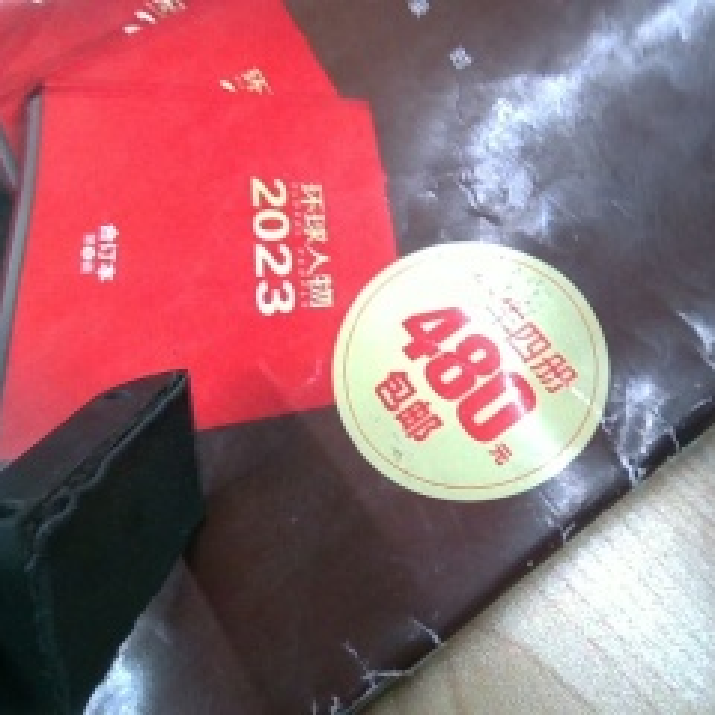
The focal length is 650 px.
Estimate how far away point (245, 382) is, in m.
0.100
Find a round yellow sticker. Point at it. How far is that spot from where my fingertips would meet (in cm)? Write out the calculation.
Where the fingertips would meet: at (478, 395), depth ≈ 11.2 cm
Round yellow sticker: at (469, 356), depth ≈ 10.3 cm
Forward = object depth − fingertip depth = 10.3 − 11.2 = -0.9 cm
Right of the fingertips ≈ -0.2 cm
Down from the fingertips ≈ -0.7 cm
Total distance = √(forward² + right² + down²) = √((-0.9)² + (-0.2)² + (-0.7)²) = 1.2 cm
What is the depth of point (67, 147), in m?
0.122
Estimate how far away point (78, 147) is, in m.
0.122
